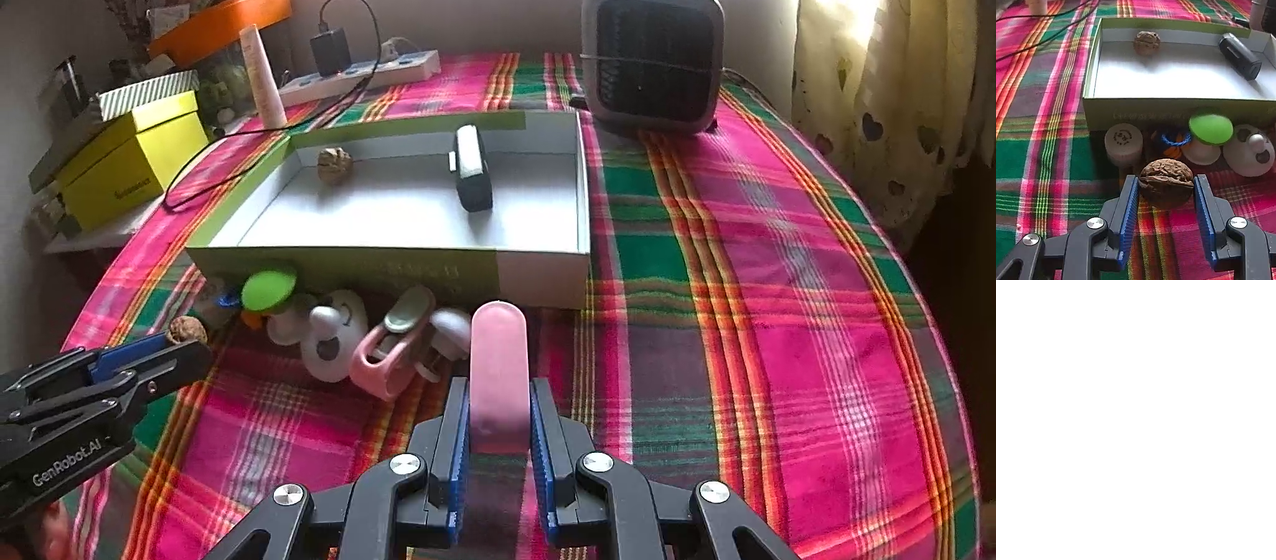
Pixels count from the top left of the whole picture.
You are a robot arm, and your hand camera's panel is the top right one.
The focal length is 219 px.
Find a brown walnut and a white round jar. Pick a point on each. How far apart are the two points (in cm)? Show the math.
Brown walnut: at (1166, 181), depth: about 11.1 cm
White round jar: at (1123, 141), depth: about 14.8 cm
Gap in the image plane: about 3.4 cm
Depth gap = 14.8 - 11.1 = 3.7 cm
Straight-line distance = sqrt(gap in the image plane^2 + depth gap^2) = sqrt(3.4^2 + 3.7^2) = 5.0 cm
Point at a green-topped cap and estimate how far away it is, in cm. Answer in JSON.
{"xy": [1211, 127], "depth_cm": 15.1}
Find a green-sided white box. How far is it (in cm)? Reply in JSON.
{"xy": [1201, 111], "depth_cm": 15.9}
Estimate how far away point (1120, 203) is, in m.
0.089
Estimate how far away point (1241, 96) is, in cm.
22.3
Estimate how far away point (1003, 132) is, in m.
0.156
